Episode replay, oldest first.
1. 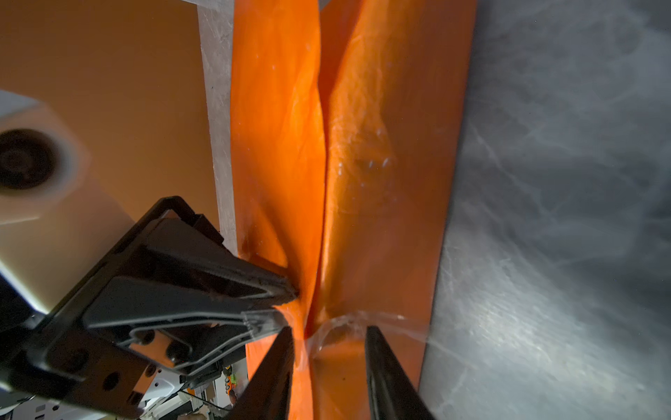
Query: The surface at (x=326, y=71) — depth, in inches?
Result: The surface at (x=326, y=71) sits about 3.0 inches away.
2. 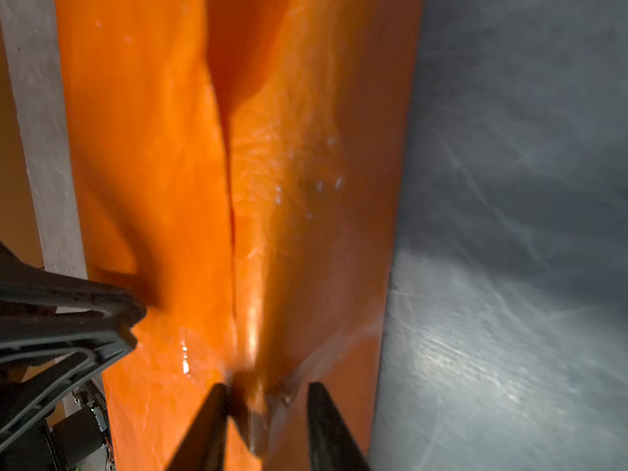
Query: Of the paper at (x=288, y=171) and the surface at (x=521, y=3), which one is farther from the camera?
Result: That's the surface at (x=521, y=3).
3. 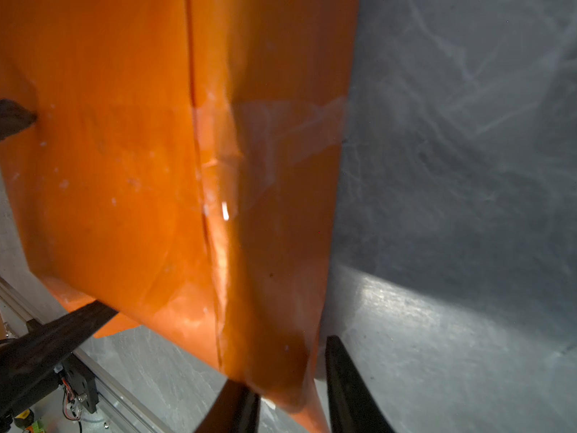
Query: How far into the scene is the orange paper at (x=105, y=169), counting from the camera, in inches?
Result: 3.1 inches from the camera.
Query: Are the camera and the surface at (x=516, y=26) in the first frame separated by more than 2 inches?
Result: Yes
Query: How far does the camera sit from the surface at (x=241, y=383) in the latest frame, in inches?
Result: Roughly 2.8 inches from the viewpoint.
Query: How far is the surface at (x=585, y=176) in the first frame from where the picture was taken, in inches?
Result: 3.3 inches or so.
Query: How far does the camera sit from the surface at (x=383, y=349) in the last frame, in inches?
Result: Depth: 5.0 inches.
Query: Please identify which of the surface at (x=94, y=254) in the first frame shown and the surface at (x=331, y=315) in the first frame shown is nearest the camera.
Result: That would be the surface at (x=331, y=315) in the first frame shown.
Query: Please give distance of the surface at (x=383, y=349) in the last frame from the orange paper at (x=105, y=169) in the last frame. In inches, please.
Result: That's roughly 5.6 inches.
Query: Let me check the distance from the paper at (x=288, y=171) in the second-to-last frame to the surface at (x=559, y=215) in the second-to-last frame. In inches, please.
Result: They're about 3.5 inches apart.
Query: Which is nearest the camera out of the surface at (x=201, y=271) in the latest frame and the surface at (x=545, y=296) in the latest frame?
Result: Pretty sure it's the surface at (x=201, y=271) in the latest frame.
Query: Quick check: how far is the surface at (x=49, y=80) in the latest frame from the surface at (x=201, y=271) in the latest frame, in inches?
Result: Roughly 3.3 inches.
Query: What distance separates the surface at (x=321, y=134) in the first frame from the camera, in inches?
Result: 3.1 inches.
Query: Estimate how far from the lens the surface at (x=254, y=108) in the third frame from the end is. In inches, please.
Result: I'd say 5.0 inches.
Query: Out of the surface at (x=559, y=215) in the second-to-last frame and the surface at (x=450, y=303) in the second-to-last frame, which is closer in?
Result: The surface at (x=559, y=215) in the second-to-last frame.
